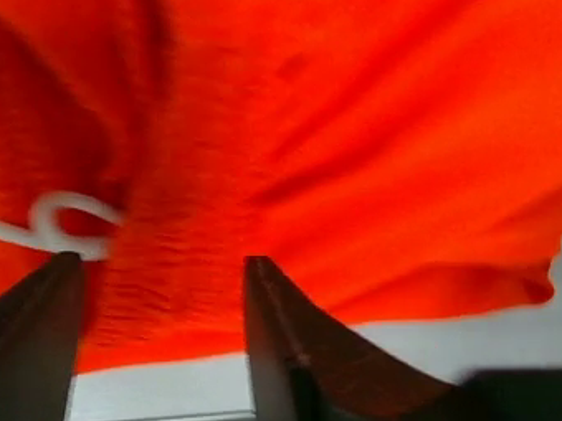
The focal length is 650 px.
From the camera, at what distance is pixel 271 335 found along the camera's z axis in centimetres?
10.2

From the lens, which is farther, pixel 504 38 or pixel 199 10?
pixel 504 38

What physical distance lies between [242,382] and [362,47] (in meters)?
0.213

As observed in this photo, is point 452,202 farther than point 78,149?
Yes

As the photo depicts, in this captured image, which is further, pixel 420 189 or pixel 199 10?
pixel 420 189

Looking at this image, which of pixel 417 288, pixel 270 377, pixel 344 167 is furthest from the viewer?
pixel 417 288

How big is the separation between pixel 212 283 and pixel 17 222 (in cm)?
7.3

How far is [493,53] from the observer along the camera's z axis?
22.0 centimetres

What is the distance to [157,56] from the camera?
18.7 cm

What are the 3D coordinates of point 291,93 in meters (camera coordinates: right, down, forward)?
(0.003, -0.037, 0.209)

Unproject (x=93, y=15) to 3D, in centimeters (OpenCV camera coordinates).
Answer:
(-5.5, -5.8, 18.5)

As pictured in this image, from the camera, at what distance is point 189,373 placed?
34.2cm

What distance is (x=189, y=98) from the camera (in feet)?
0.617

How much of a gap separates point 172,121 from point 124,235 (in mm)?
44

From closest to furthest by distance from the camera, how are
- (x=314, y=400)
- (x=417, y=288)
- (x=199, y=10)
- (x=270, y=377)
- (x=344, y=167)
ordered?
(x=314, y=400)
(x=270, y=377)
(x=199, y=10)
(x=344, y=167)
(x=417, y=288)

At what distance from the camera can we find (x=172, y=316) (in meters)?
0.239

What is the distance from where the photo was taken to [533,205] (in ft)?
0.878

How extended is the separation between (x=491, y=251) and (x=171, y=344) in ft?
0.452

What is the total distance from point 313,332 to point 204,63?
10.7cm

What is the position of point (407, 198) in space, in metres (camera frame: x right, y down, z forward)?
(0.045, -0.004, 0.244)

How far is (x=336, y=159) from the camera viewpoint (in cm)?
22.7

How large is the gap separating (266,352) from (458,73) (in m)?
0.144

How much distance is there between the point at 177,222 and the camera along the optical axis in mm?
211
